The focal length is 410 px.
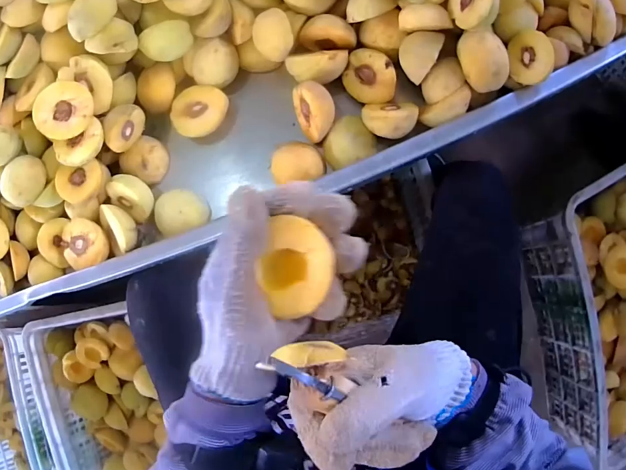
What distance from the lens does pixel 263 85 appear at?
516 millimetres

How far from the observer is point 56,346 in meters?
0.688

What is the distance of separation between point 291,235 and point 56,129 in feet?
1.091

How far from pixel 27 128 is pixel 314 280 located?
444 mm

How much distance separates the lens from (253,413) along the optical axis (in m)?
0.279

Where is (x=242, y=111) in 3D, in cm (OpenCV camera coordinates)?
(-9.0, -16.3, 51.7)

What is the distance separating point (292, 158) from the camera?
453mm

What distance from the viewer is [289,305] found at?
266 mm

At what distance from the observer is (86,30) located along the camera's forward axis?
0.364 m

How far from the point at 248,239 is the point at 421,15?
1.054 ft

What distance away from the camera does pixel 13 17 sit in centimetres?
36.1

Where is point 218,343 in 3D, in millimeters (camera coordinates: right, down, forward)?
(-58, 71, 255)

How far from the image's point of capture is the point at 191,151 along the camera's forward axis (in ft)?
1.723

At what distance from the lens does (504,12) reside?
0.391m

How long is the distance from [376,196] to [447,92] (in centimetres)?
40.5

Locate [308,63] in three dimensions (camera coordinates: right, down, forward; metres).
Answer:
(0.001, -0.194, 0.443)

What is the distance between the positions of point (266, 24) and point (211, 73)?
95 millimetres
